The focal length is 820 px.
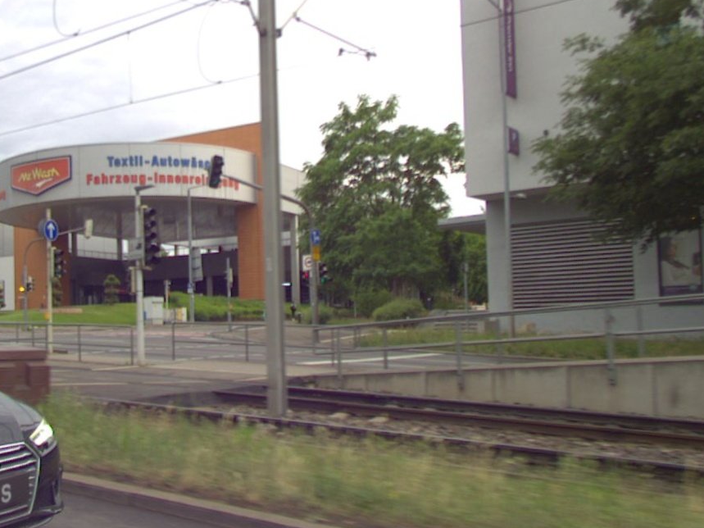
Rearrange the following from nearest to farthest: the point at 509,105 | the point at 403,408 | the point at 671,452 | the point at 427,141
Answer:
the point at 671,452, the point at 403,408, the point at 509,105, the point at 427,141

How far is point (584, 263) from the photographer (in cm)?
3566

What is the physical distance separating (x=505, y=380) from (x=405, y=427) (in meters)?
3.63

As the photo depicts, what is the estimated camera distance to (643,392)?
1328cm

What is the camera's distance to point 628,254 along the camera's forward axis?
35010 mm

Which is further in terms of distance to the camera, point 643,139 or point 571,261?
point 571,261

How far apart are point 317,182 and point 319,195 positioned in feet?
4.38

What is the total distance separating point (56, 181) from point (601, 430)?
68.8 metres

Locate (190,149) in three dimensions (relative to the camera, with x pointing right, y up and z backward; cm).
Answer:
(-1492, 1032, -7454)

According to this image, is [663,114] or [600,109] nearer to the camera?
[663,114]

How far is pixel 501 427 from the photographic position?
36.9 feet

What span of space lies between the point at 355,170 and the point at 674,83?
31339 millimetres

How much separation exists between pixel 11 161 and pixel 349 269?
4018cm

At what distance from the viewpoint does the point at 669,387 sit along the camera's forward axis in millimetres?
13109

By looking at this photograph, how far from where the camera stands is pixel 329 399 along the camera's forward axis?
1421 cm

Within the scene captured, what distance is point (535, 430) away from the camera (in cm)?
1101

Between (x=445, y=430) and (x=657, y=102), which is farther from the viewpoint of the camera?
(x=657, y=102)

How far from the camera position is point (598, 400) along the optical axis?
44.4 feet

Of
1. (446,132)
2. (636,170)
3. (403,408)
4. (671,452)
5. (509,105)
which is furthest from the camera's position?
(446,132)

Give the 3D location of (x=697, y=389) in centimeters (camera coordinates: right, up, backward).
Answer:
(478, -175, -1292)

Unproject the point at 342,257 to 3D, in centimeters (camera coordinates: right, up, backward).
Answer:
(-67, 42, -4932)

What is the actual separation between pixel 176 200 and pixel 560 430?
69.6 meters

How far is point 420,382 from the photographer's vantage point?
15.1m
